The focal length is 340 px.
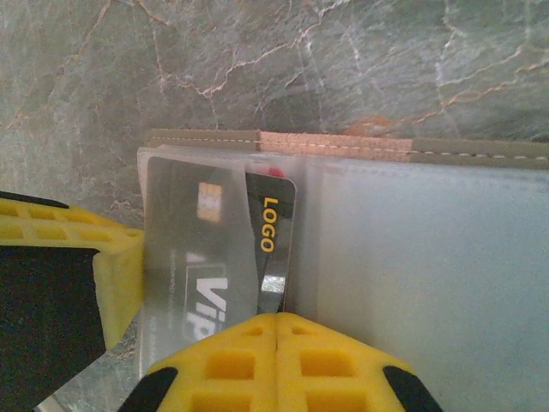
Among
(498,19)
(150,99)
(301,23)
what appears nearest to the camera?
(498,19)

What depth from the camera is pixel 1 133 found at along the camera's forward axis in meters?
0.24

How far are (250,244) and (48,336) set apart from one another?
58mm

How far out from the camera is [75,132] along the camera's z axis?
171mm

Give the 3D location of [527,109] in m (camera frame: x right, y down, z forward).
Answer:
(0.048, -0.018, 0.063)

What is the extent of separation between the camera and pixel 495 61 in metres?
0.07

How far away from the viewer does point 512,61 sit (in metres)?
0.06

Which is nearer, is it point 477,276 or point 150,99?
point 477,276

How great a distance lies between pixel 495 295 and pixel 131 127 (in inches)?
5.45

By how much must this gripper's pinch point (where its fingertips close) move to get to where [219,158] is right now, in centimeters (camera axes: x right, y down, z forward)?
(-1.7, -4.8, 0.3)

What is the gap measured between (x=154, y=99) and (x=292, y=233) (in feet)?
0.27

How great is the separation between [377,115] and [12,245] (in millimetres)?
95

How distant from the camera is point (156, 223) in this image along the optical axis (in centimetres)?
11.3

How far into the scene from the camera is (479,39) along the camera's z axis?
67 mm

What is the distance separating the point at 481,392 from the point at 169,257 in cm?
9.2

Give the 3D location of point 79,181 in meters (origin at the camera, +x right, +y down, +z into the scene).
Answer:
(-0.104, -0.011, 0.174)

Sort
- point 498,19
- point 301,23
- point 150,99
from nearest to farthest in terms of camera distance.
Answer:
point 498,19 → point 301,23 → point 150,99

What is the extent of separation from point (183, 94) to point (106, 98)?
2.12 inches

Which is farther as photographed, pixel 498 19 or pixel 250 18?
pixel 250 18

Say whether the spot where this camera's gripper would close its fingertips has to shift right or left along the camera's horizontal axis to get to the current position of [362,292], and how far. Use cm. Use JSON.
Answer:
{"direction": "right", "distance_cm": 2.0}

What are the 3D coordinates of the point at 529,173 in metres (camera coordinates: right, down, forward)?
(0.048, -0.006, 0.063)

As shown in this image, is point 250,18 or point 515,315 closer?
point 515,315

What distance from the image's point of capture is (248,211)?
0.305ft

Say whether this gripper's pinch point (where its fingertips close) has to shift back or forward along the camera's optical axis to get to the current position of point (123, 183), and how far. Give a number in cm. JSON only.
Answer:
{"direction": "forward", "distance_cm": 5.6}

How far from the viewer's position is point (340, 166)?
3.23 inches

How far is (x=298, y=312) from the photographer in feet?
0.30

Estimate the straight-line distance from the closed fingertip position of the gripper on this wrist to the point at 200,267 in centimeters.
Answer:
3.1
